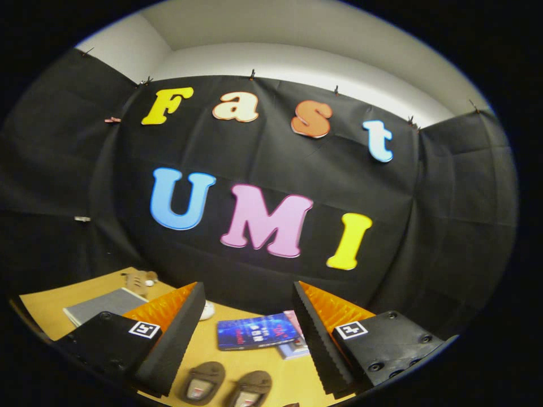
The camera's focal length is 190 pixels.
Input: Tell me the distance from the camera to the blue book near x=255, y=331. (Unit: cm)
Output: 47.9 centimeters
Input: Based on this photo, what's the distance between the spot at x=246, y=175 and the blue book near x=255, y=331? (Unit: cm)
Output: 70.8 centimeters
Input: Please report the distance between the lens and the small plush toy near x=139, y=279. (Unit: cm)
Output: 59.8 centimeters
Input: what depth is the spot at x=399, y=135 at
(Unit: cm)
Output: 82.4 centimeters
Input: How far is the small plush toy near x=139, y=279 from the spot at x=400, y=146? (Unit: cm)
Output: 153.2 centimeters
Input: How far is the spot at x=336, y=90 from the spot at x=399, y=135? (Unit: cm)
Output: 47.6 centimeters
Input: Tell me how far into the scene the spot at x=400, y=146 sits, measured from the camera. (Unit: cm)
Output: 82.1 centimeters
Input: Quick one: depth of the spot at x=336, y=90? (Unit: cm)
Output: 87.3 centimeters
